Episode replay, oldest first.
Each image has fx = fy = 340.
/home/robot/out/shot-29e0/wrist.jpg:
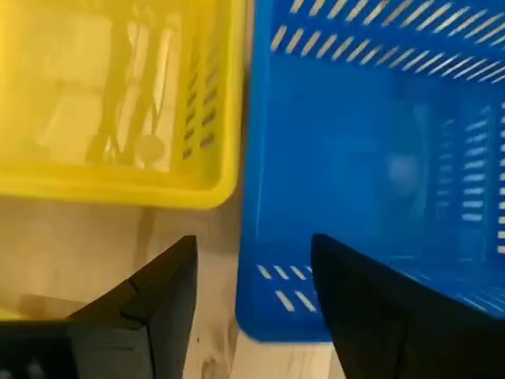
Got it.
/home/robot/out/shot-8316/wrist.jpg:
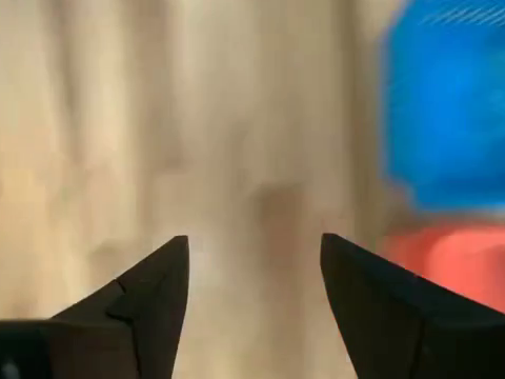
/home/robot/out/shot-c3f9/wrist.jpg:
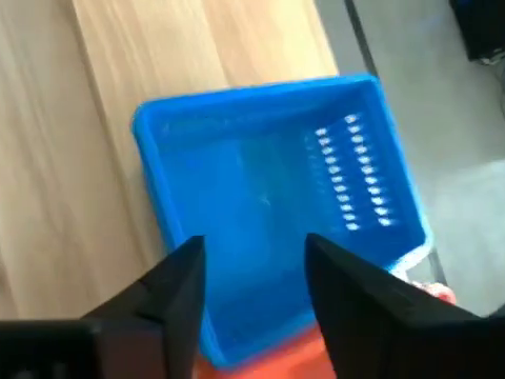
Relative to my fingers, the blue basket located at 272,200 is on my right.
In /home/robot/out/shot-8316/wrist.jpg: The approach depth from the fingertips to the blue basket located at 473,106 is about 0.157m.
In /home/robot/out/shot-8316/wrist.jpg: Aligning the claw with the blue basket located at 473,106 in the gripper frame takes 0.169m to the right and 0.027m up.
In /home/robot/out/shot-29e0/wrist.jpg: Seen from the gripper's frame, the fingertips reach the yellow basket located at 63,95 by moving 0.074m to the left, 0.044m up and 0.040m forward.
